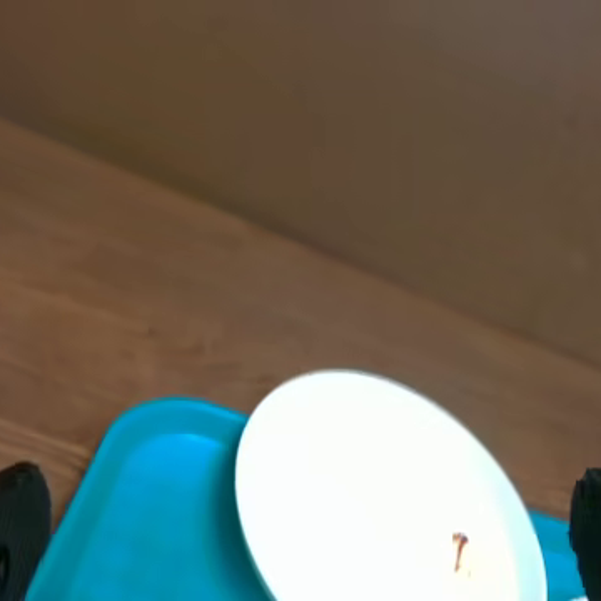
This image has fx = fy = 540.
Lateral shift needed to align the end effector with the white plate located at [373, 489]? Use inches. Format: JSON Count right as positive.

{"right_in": 1.5}

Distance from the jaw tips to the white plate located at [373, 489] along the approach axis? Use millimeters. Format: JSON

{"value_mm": 178}

